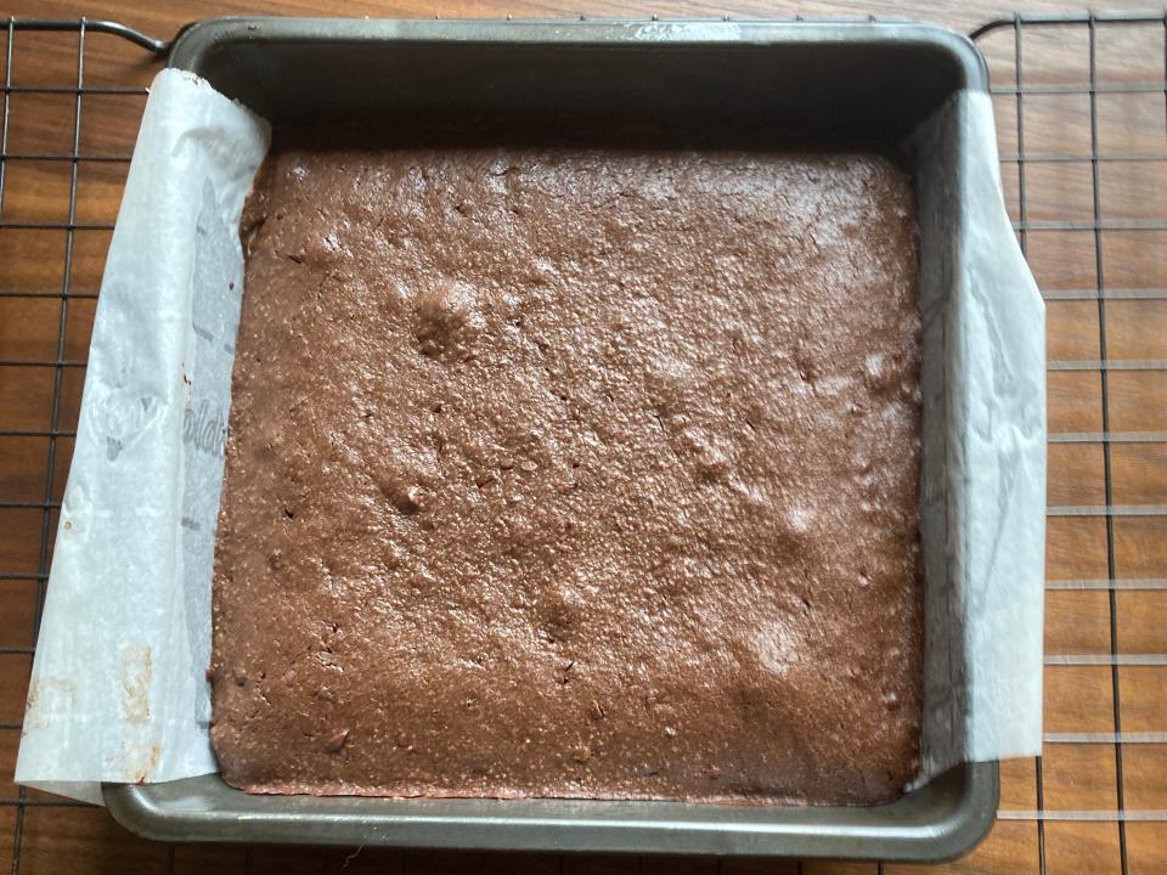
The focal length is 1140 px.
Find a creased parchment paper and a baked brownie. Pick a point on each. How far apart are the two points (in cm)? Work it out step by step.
Creased parchment paper: at (184, 406), depth ~ 30.1 cm
Baked brownie: at (571, 478), depth ~ 31.2 cm
Offset in the image plane ~ 10.4 cm
Depth offset = 31.2 - 30.1 = 1.1 cm
Straight-line distance = sqrt(offset in the image plane**2 + depth offset**2) = sqrt(10.4**2 + 1.1**2) = 10.5 cm
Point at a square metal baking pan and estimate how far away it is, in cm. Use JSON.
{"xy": [591, 85], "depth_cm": 31.8}
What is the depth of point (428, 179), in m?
0.327
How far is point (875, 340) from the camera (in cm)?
31.7
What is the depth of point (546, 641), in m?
0.306
